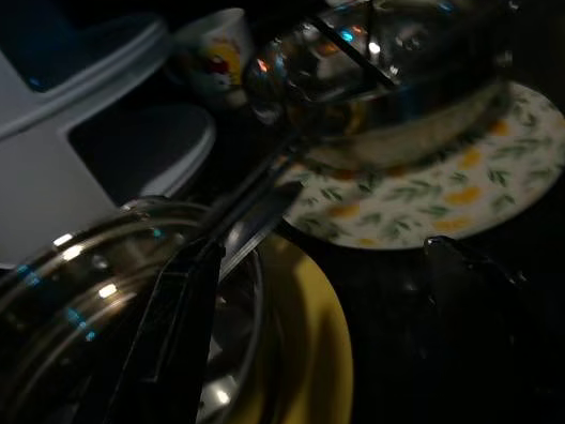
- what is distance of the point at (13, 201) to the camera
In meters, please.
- about 0.298 meters
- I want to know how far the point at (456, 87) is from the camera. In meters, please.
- about 0.232 meters
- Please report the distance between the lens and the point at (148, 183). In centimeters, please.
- about 35.2 centimeters
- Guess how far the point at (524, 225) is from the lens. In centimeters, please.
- about 21.7 centimeters
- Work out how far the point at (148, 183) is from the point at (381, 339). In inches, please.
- about 9.2 inches
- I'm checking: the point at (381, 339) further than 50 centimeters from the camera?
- nope
